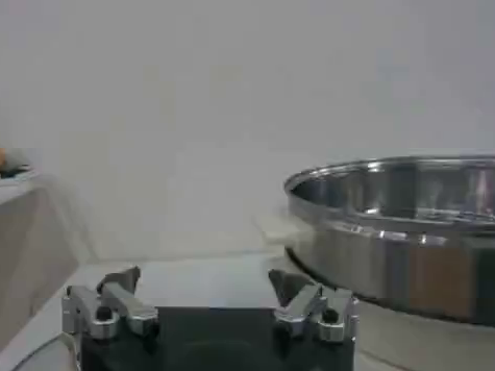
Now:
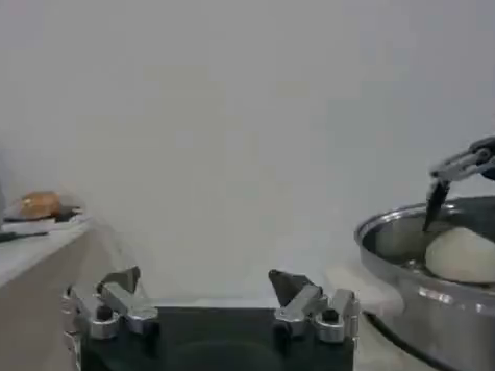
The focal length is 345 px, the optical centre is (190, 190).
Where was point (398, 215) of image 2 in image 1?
[326, 171]
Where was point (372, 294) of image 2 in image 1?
[291, 231]
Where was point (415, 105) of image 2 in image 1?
[355, 76]
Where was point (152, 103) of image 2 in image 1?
[104, 60]
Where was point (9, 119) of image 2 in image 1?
out of view
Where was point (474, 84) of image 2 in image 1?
[407, 59]
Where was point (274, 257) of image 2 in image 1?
[220, 218]
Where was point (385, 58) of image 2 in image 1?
[330, 29]
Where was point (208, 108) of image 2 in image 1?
[161, 68]
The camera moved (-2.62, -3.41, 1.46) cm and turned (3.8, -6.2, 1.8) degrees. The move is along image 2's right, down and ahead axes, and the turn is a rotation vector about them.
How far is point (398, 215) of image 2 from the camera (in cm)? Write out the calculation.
Same point in image 1: (326, 171)
Lens distortion: small
Corrected for the turn = (326, 171) rotated by (-3.8, 6.2, -1.8) degrees = (371, 188)
Parallax in x = 371 − 398 = -27 px
Pixels from centre = 371 − 190 = 181 px
Depth = (focal length × move right − pixels from centre × move ahead) / parallax = (345 × (-2.62) − 181 × 1.46) / (-27) = (-903.9 − 264.26) / (-27) = -1168.16 / (-27) = 43.3 cm
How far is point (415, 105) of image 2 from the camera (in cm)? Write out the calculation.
Same point in image 1: (355, 76)
Lens distortion: small
Corrected for the turn = (355, 76) rotated by (-3.8, 6.2, -1.8) degrees = (396, 89)
Parallax in x = 396 − 415 = -19 px
Pixels from centre = 396 − 190 = 206 px
Depth = (focal length × move right − pixels from centre × move ahead) / parallax = (345 × (-2.62) − 206 × 1.46) / (-19) = (-903.9 − 300.76) / (-19) = -1204.66 / (-19) = 63.4 cm
